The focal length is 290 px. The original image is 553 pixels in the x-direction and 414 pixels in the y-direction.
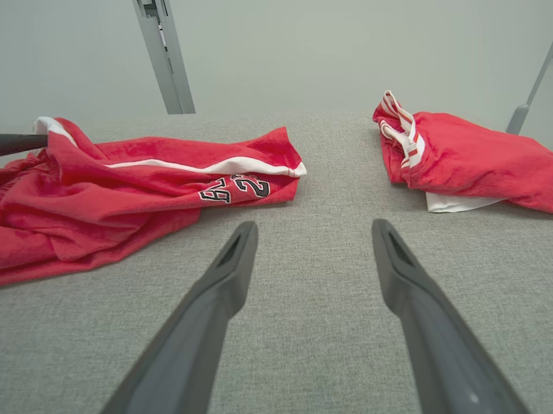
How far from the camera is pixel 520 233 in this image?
22.1 centimetres

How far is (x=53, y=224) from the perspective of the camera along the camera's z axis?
0.209m

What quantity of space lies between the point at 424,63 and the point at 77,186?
2.651 ft

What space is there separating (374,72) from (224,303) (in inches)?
31.23

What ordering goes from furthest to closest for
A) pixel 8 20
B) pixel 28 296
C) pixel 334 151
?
pixel 8 20 > pixel 334 151 > pixel 28 296

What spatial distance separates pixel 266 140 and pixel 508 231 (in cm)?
22.4

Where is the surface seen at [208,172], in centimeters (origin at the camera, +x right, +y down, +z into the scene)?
(-5.6, -2.8, 24.5)

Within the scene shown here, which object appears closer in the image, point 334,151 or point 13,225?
point 13,225

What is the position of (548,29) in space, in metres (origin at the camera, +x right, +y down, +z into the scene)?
(0.699, -0.461, 0.647)

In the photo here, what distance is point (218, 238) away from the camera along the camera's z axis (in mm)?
230

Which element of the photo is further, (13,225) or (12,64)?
(12,64)

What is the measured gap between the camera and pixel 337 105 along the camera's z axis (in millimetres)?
776

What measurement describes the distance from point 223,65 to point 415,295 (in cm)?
76.1

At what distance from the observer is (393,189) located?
0.265m

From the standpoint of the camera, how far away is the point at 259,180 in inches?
9.88

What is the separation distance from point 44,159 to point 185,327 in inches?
10.33

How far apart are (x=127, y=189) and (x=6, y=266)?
91mm

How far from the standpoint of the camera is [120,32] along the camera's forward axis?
0.671m

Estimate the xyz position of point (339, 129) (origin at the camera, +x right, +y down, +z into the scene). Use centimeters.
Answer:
(8.4, -10.2, 37.3)

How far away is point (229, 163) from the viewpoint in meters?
0.245

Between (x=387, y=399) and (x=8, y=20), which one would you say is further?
(x=8, y=20)

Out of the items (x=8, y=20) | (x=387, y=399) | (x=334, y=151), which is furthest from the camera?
(x=8, y=20)

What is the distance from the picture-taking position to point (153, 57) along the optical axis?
0.706 m
